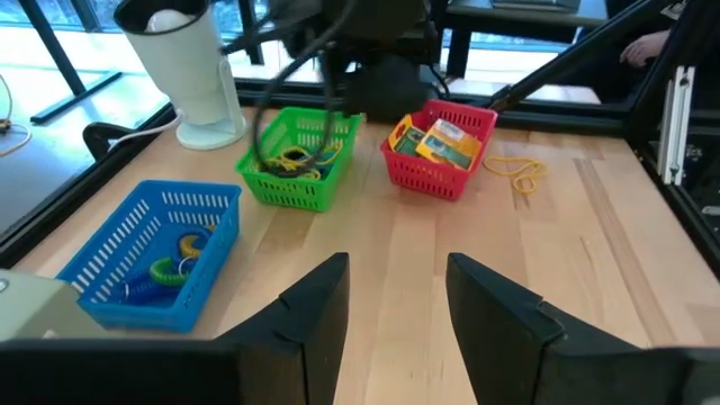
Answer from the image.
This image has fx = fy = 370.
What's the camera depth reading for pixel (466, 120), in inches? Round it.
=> 20 inches.
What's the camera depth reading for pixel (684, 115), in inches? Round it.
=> 18 inches.
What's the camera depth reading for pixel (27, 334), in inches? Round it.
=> 6 inches.
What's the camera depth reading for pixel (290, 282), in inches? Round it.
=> 14 inches.
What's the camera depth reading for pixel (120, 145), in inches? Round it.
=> 20 inches.
